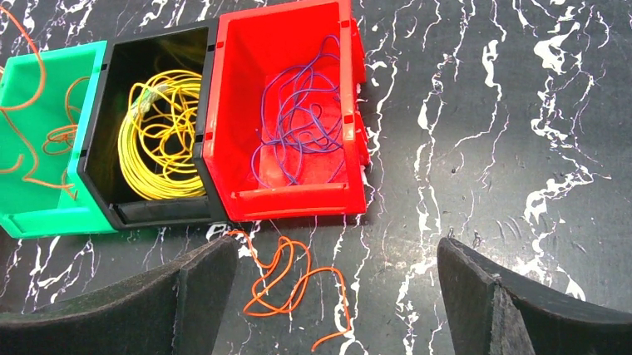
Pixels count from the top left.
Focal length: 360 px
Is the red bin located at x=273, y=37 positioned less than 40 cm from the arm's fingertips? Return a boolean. true
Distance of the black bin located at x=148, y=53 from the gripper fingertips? 32.5 cm
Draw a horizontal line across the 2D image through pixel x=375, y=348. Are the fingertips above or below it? above
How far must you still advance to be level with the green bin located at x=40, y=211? 13.6 cm
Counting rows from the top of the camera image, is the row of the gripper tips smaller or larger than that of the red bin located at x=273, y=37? larger
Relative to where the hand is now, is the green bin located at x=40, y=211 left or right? left
